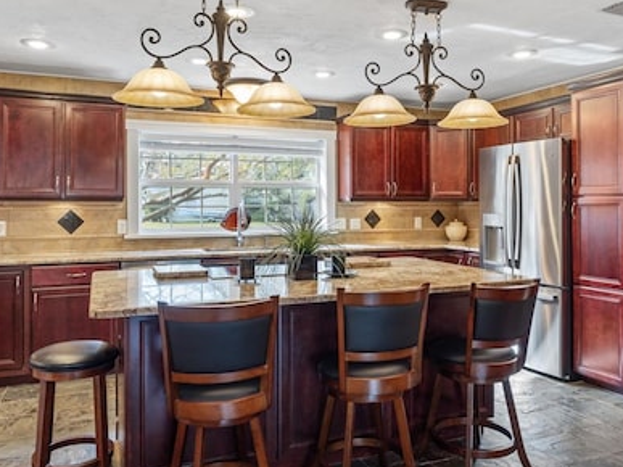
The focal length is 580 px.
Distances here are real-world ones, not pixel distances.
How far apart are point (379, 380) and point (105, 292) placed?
136 cm

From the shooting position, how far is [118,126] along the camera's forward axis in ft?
16.5

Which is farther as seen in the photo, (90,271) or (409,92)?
(409,92)

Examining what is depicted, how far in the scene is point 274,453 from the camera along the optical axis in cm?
288

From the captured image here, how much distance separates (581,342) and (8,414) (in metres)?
4.05

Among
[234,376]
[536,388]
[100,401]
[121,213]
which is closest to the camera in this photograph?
[234,376]

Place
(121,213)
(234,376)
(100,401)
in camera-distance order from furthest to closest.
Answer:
(121,213), (100,401), (234,376)

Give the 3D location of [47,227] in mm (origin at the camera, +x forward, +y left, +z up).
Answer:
(5083, 2289, 56)

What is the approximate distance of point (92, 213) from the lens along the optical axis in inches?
205

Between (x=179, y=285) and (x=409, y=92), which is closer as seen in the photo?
(x=179, y=285)

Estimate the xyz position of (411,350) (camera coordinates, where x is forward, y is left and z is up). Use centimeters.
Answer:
(253, -44, -50)

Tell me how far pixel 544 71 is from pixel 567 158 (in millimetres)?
904

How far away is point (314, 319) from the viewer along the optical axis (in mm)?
2918

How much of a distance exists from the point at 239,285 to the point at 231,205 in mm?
2938

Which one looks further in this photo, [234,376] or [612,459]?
[612,459]

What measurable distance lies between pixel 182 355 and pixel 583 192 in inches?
133

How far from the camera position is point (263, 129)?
5725 mm

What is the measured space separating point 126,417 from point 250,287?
0.79 m

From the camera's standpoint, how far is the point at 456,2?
124 inches

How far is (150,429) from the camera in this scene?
2683 millimetres

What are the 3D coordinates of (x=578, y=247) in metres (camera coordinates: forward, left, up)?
(4.35, -2.04, -0.10)

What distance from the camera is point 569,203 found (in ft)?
14.5

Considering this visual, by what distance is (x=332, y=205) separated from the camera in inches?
241
